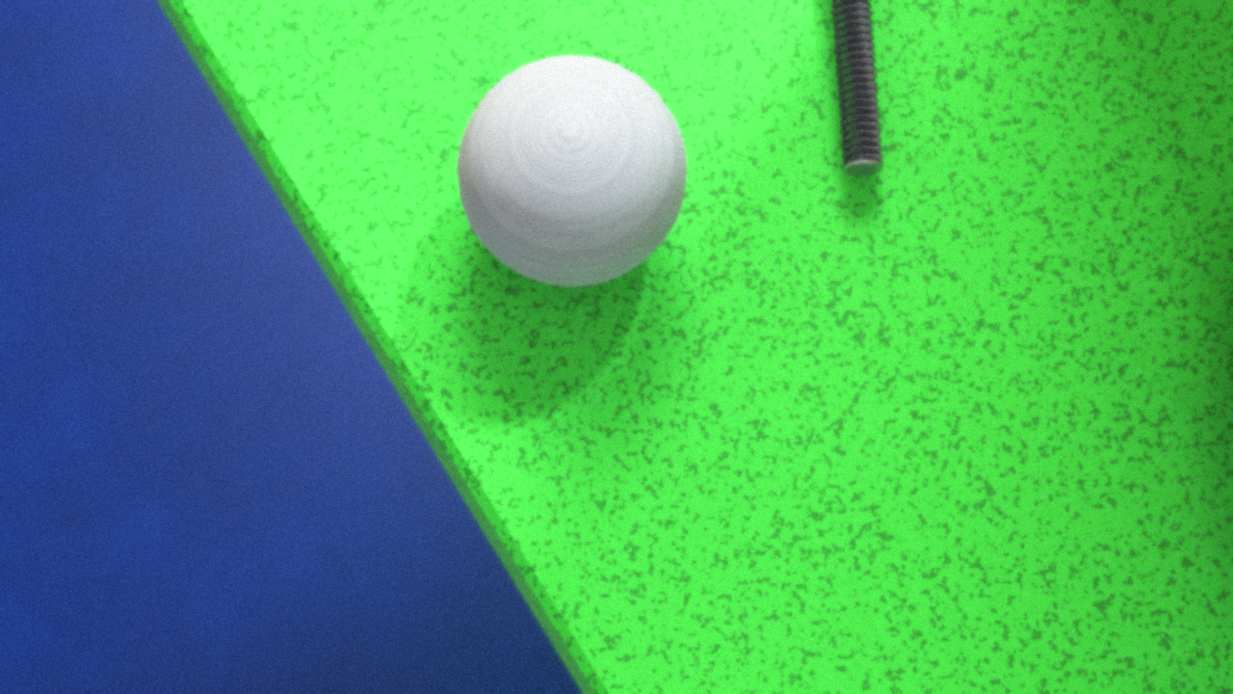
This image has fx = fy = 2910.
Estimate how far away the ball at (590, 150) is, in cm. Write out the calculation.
Actual span: about 4.2 cm
Endpoints: (491, 251), (652, 89)
Span in the image = sqrt((652 - 491)^2 + (251 - 89)^2) = 228 px
Depth = focal length * actual span / span in the image = 2910 * 4.2 / 228 = 53.6 cm
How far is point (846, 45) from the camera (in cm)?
56.2
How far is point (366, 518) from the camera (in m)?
1.313
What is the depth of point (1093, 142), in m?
0.566
